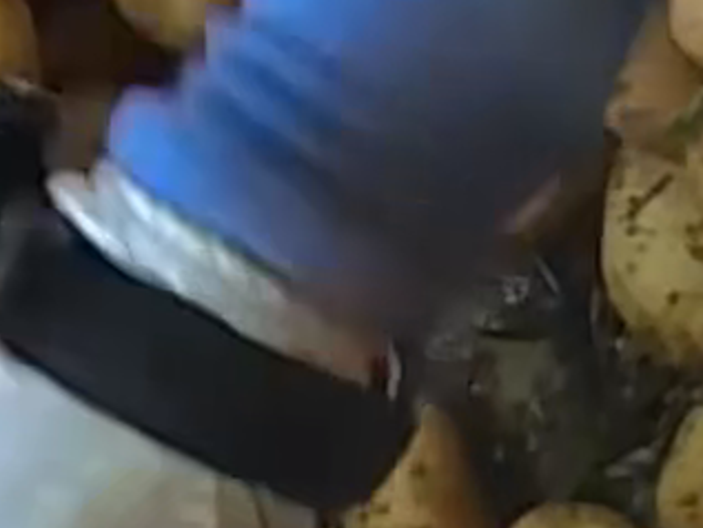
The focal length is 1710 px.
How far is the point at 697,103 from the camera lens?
55.3 cm

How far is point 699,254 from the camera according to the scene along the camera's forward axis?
0.598 metres

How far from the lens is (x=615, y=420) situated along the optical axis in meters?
0.650

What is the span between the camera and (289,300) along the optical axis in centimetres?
26.5

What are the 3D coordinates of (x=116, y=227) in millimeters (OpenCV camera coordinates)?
(-34, -6, 261)

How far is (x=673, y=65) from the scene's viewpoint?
1.853ft

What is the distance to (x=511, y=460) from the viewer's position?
0.661m

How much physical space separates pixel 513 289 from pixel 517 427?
2.18 inches

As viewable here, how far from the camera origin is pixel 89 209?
263mm

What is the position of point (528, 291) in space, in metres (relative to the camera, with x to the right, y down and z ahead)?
(0.069, 0.011, 0.670)

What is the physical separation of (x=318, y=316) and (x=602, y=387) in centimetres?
39.8

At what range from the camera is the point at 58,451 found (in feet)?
0.842

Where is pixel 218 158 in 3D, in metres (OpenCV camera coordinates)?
(-0.019, -0.016, 0.261)

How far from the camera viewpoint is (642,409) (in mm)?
647
